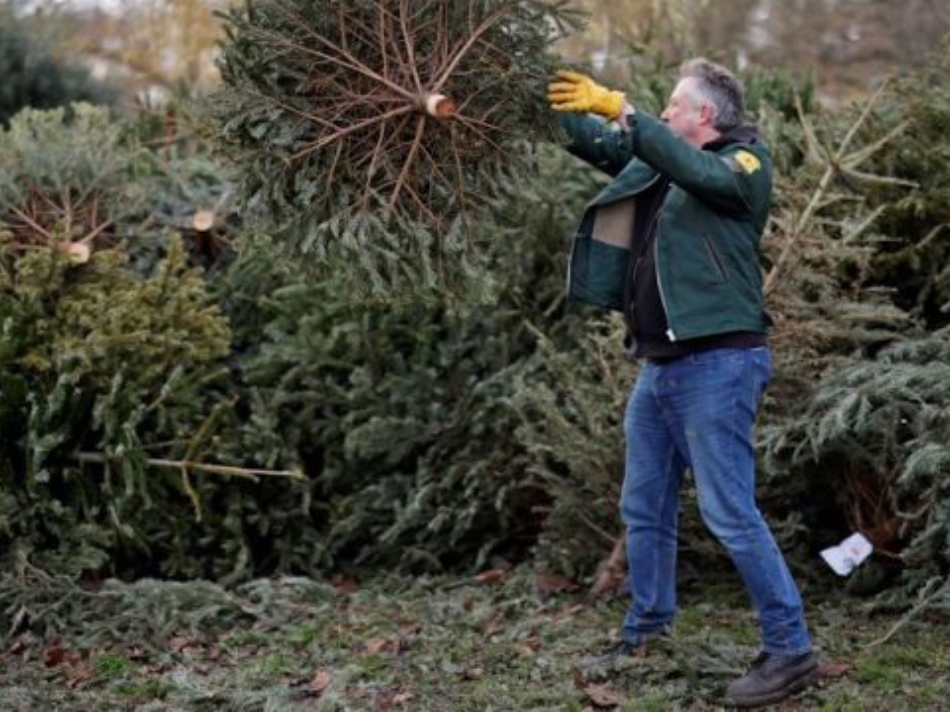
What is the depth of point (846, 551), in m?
5.617
